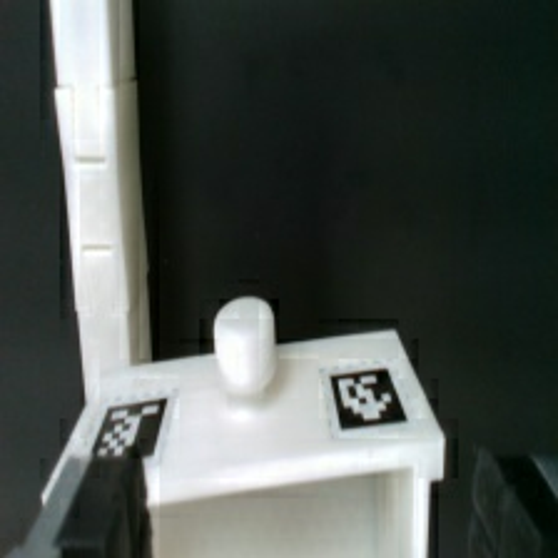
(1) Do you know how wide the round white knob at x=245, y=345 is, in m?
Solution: Probably around 0.018 meters.
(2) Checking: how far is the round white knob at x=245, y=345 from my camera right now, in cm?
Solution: About 11.3 centimeters from the camera.
